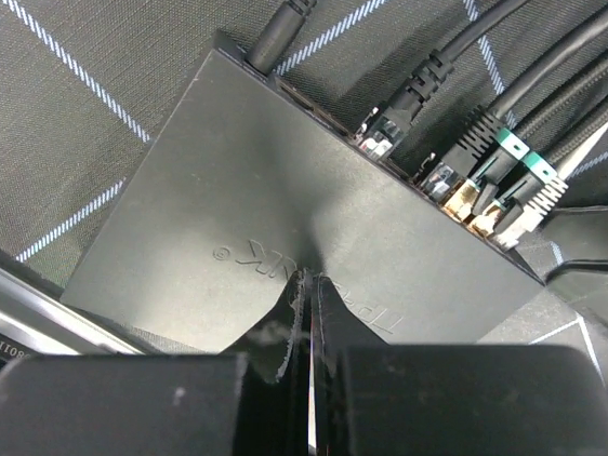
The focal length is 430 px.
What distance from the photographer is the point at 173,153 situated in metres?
0.120

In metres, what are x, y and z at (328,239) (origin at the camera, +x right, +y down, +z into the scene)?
(0.008, 0.004, 0.142)

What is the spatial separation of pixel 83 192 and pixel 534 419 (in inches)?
6.08

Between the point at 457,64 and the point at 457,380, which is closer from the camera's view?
the point at 457,380

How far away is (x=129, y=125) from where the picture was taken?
139mm

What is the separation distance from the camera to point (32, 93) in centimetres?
12.9

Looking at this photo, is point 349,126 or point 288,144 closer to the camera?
point 288,144

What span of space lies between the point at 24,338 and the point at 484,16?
215 millimetres

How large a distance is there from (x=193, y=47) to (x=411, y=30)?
6.7 cm

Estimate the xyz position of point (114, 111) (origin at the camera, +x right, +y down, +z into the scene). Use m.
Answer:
(-0.060, -0.037, 0.136)

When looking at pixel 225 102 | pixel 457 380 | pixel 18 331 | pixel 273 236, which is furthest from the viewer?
pixel 18 331

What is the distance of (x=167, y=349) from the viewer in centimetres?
20.1

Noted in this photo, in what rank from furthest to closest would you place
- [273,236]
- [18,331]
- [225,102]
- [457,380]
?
1. [18,331]
2. [273,236]
3. [225,102]
4. [457,380]

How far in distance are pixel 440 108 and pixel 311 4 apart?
0.195 ft

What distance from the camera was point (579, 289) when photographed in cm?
14.6

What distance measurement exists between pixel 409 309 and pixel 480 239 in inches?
1.52

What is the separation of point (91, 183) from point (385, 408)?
145 mm

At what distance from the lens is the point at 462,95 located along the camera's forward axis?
0.147m

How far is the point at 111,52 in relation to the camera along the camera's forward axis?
0.126 m

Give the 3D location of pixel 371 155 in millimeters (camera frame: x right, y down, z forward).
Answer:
(21, -23, 132)

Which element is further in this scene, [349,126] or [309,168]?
[349,126]

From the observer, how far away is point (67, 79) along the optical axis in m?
0.128

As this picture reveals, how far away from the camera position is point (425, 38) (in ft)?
0.440
